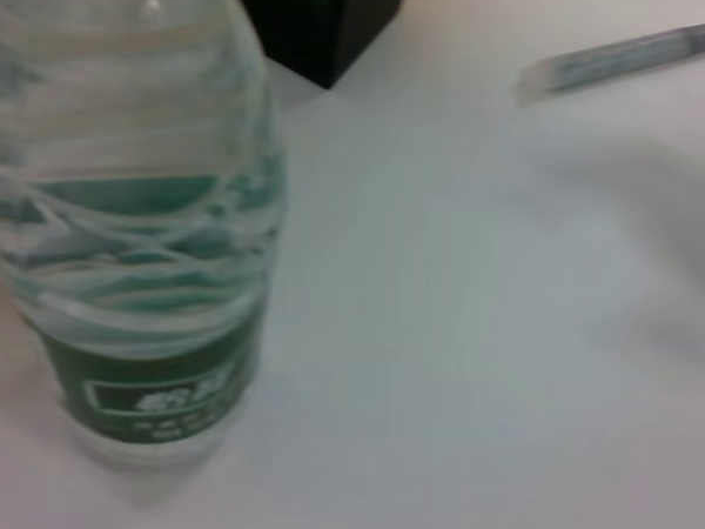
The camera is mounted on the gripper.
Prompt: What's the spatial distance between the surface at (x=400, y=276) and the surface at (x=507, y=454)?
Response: The distance is about 7.3 centimetres.

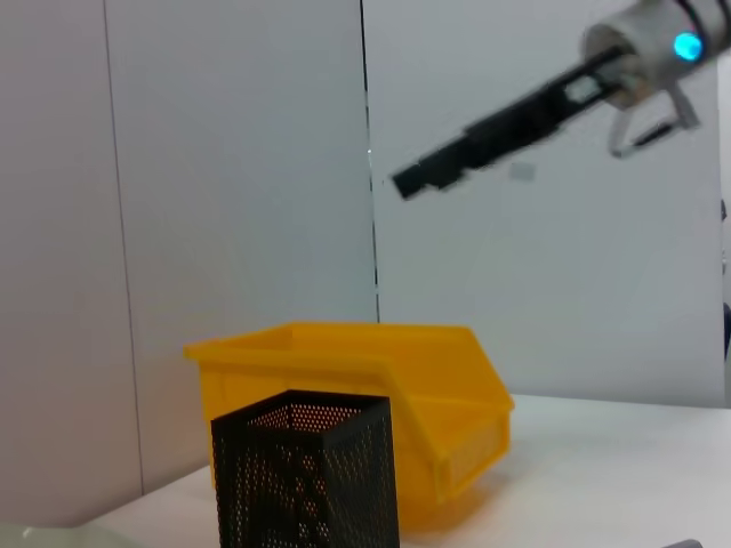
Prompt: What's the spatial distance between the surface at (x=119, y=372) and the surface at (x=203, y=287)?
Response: The distance is about 11.7 centimetres.

